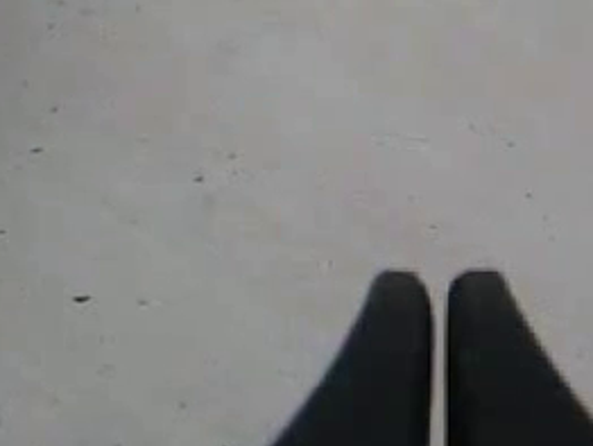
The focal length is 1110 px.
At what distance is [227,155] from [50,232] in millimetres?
56

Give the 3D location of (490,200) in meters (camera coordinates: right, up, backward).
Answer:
(0.063, 0.007, -0.367)

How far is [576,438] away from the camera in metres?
0.085

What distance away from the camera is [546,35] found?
381 millimetres

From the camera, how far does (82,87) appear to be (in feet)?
1.170

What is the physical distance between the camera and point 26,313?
1.124 feet

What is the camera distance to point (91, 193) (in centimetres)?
35.1

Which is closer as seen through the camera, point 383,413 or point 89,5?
point 383,413

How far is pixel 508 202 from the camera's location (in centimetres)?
36.8

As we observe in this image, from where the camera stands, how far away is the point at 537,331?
361 mm

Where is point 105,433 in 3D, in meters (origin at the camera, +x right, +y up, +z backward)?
(-0.052, -0.057, -0.339)

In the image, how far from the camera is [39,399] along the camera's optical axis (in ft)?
1.112

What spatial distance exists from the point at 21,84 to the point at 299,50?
0.281 feet

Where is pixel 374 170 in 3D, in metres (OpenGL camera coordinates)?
(0.025, 0.016, -0.364)

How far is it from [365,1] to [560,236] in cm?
10.3

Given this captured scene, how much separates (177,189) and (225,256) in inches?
1.01

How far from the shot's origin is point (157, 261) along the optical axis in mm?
350

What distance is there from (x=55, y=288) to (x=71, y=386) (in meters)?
0.028

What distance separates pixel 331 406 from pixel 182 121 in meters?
0.274
